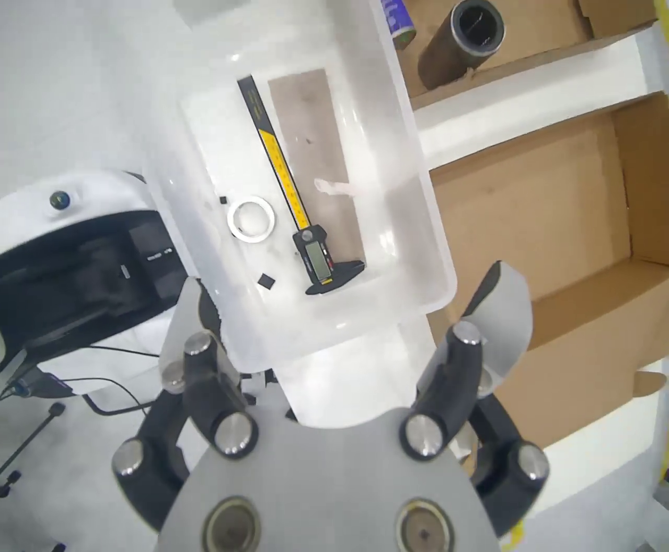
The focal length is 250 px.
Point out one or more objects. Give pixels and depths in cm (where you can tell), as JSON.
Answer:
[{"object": "black cylinder", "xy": [460, 42], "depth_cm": 19.2}, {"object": "white ring", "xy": [252, 219]}, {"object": "flat brown plate", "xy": [313, 147], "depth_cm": 26.3}, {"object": "yellow-and-black caliper", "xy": [291, 208], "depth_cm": 26.6}]

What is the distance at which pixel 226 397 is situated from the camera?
0.068 meters

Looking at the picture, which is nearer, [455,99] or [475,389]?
[475,389]

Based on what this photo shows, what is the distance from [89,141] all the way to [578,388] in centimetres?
145.1

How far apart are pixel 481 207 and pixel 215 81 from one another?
31.9 cm

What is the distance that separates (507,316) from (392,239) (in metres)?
0.210

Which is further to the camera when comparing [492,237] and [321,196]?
[492,237]

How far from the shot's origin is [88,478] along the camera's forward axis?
106.1 cm

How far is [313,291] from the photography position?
0.926 feet

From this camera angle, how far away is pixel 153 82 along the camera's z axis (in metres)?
0.233

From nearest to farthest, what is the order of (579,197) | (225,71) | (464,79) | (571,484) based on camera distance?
(464,79) → (225,71) → (579,197) → (571,484)

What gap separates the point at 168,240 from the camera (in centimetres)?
72.1

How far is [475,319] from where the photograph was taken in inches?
3.39

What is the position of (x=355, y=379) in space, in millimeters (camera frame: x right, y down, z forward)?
(28, 147, 321)

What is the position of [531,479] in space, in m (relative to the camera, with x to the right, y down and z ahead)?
(0.050, 0.054, 0.058)

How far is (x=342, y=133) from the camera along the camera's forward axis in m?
0.263

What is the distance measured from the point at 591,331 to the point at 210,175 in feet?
1.492

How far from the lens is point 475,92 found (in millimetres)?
266
